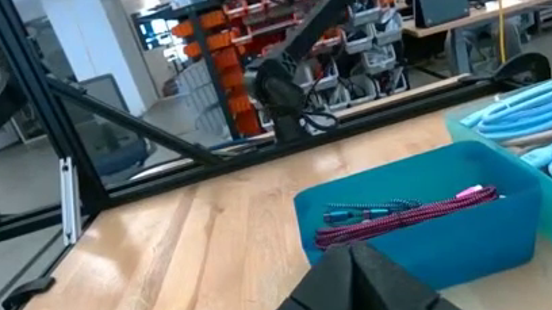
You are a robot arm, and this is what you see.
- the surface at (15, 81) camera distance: 74 centimetres
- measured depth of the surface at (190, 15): 271 centimetres
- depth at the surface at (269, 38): 258 centimetres
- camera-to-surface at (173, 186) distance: 78 centimetres
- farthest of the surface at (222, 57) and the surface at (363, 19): The surface at (222, 57)
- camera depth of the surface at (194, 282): 46 centimetres
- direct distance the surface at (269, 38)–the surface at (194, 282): 226 centimetres
